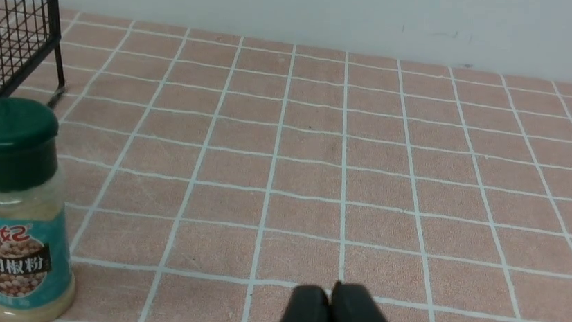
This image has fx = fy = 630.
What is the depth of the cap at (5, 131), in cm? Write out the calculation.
Actual size ≈ 3.8 cm
Edge pixels: (5, 97), (5, 191)
Size in the image = 191 - 97 = 94 px
Depth = focal length * actual size / size in the image = 630 * 3.8 / 94 = 25.5 cm
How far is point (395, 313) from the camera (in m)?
0.332
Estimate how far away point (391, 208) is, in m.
0.406
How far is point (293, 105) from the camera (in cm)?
49.7
